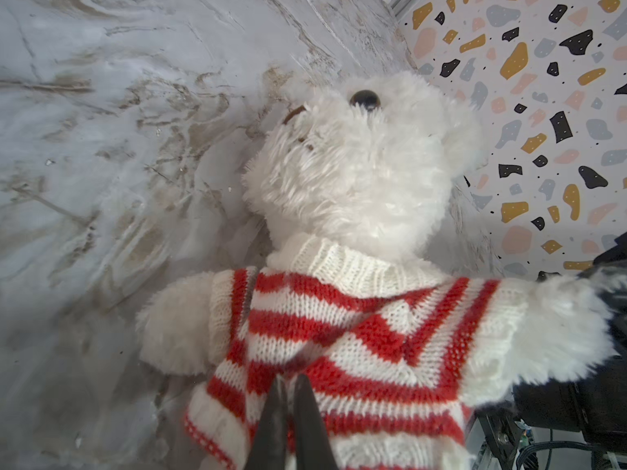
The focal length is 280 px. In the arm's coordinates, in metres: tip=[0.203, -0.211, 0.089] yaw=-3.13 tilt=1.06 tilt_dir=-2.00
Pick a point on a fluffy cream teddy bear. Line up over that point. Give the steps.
Fluffy cream teddy bear: at (409, 343)
Spot straight below the gripper: (196, 391)
Gap right in the picture ≈ 0.039 m
Gap up in the picture ≈ 0.017 m
Picture right, in the arm's axes = (cos(yaw), sin(yaw)) = (cos(-3.13), sin(-3.13)) = (-1.000, -0.012)
Picture up, in the arm's axes = (-sin(yaw), cos(yaw)) = (0.012, -1.000)
Move = gap right * picture right + gap up * picture up = 0.039 * (-1.000, -0.012) + 0.017 * (0.012, -1.000) = (-0.039, -0.017) m
Target = tip + move = (0.203, -0.211) + (-0.039, -0.017) = (0.164, -0.228) m
Distance to move = sqrt((-0.039)^2 + (-0.017)^2) = 0.043 m
Lined up before moving (within 0.02 m)? 0.043 >= 0.02, so no
